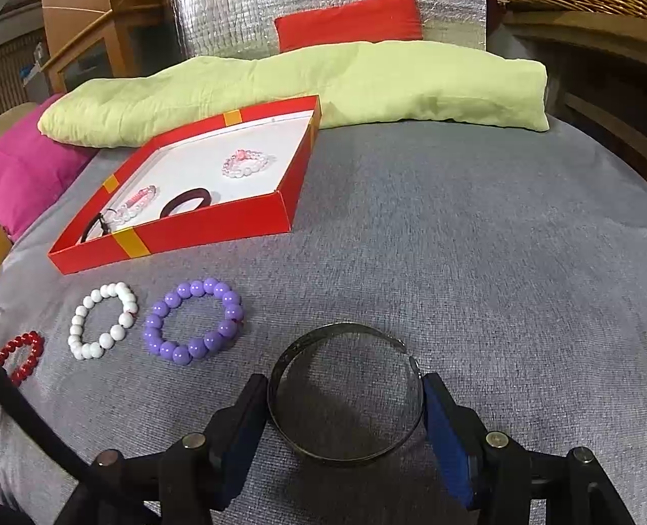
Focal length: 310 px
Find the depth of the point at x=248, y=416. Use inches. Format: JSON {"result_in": 3.4}
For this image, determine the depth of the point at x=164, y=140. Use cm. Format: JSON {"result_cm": 40.8}
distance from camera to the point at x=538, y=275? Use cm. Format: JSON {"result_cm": 14.9}
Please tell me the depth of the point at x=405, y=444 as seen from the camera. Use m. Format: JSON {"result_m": 0.097}
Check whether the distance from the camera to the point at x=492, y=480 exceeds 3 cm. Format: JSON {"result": true}
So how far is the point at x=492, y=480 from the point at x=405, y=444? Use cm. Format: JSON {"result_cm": 5.0}
